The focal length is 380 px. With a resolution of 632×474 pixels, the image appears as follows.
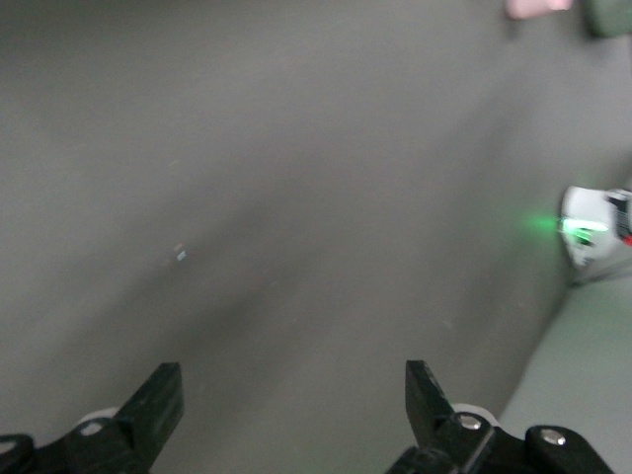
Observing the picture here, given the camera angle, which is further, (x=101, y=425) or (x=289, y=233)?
(x=289, y=233)

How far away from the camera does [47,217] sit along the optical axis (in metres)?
0.364

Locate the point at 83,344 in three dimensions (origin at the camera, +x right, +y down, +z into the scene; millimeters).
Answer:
(-242, 106, 389)

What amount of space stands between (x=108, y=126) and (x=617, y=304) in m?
1.172

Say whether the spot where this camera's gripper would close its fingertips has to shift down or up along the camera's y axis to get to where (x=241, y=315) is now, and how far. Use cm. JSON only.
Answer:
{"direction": "down", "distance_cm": 3.3}

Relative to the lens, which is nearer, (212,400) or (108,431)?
(108,431)

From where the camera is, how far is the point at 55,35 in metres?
0.357

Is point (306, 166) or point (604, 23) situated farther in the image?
point (604, 23)

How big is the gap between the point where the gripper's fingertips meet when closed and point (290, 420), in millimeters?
430

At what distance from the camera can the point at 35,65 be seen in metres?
0.350

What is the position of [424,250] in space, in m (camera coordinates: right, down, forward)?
(0.189, 0.017, 0.690)

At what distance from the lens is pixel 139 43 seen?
399mm

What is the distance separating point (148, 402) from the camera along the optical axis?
12.1cm

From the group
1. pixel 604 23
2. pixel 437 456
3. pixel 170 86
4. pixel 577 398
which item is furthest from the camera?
pixel 604 23

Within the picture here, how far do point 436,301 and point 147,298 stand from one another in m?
0.512

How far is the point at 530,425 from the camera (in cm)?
85.0

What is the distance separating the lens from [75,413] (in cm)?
38.9

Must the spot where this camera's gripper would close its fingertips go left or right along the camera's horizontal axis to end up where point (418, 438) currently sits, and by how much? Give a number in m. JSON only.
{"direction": "right", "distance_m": 0.044}

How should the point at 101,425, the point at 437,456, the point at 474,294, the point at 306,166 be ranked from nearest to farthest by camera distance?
the point at 437,456 → the point at 101,425 → the point at 306,166 → the point at 474,294

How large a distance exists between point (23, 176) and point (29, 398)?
21.2 centimetres

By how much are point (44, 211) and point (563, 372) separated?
1.060m

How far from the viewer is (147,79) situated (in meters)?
0.406

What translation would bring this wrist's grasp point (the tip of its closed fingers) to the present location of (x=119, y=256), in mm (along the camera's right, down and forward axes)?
(-201, -46, 239)

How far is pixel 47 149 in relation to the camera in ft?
1.181

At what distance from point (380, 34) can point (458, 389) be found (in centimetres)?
68.5

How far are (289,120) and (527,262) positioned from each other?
70.8 cm

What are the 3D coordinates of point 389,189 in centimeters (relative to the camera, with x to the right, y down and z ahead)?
(11.5, -8.5, 62.9)
